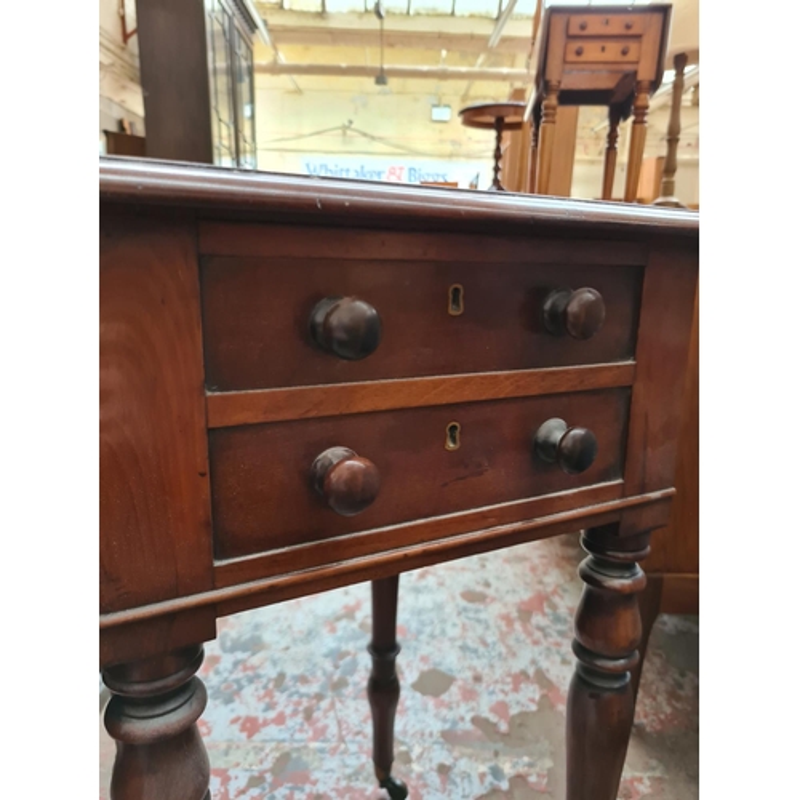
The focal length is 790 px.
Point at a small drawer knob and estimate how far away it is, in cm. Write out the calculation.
Position in the image: (346, 327)
Edge pixels: (311, 314), (380, 340)
Size in the image = √((380 - 311)² + (340 - 314)²) = 74 px
Physical size ≈ 5.1 cm
Distance from the camera = focal length · physical size / size in the image = 790 · 5.1 / 74 = 54.4 cm
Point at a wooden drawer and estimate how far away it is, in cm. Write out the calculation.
Position in the image: (407, 314)
Edge pixels: (205, 324), (637, 311)
Size in the image = √((637 - 205)² + (324 - 311)²) = 432 px
Physical size ≈ 32.0 cm
Distance from the camera = focal length · physical size / size in the image = 790 · 32.0 / 432 = 58.5 cm
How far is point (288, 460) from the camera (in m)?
0.57
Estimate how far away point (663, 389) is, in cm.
67.2
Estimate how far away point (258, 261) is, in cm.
55.2
